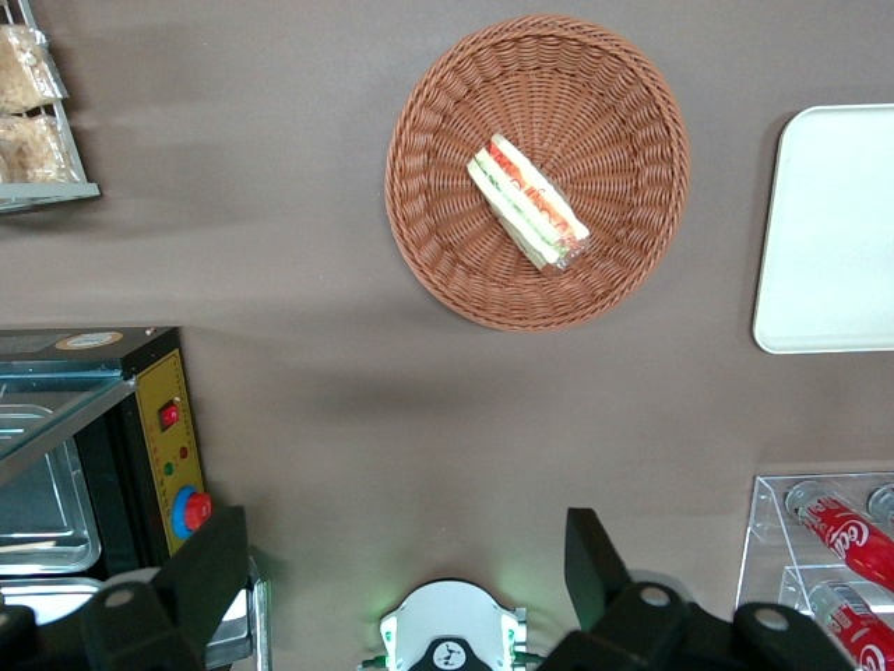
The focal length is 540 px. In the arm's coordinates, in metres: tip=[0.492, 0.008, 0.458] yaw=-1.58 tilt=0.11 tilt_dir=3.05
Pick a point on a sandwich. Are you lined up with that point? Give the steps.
Sandwich: pixel (527, 203)
Where the gripper would land: (439, 285)
Gap right in the image ≈ 0.081 m
Gap up in the image ≈ 0.083 m
Image right, in the arm's axes = (cos(yaw), sin(yaw)) = (cos(-1.58), sin(-1.58)) = (-0.009, -1.000)
Image up, in the arm's axes = (-sin(yaw), cos(yaw)) = (1.000, -0.009)
Move = gap right * image right + gap up * image up = 0.081 * (-0.009, -1.000) + 0.083 * (1.000, -0.009) = (0.082, -0.082) m
New position = tip + move = (0.492, 0.008) + (0.082, -0.082) = (0.574, -0.074) m
Distance to move = sqrt(0.082^2 + (-0.082)^2) = 0.116 m
Lined up (within 0.02 m)? 0.116 >= 0.02, so no
